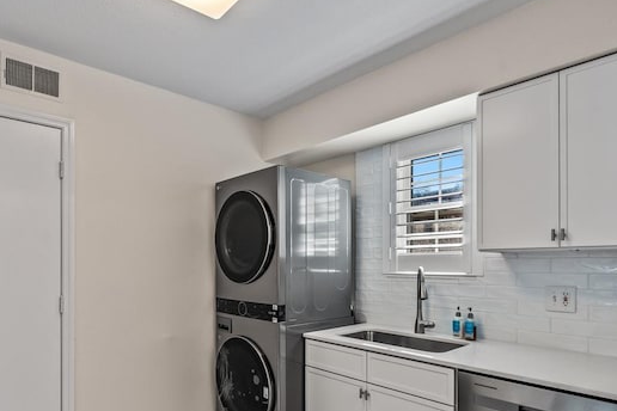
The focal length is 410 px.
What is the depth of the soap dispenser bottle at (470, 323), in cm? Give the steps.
Edge pixels: (470, 307), (469, 340)
Physical size ≈ 19.0 cm
Size in the image = √((470 - 469)² + (340 - 307)²) = 33 px
Depth = focal length × physical size / size in the image = 410 × 19.0 / 33 = 236.1 cm
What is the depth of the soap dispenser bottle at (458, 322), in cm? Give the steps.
Edge pixels: (457, 306), (458, 337)
Physical size ≈ 18.2 cm
Size in the image = √((458 - 457)² + (337 - 306)²) = 31 px
Depth = focal length × physical size / size in the image = 410 × 18.2 / 31 = 240.7 cm
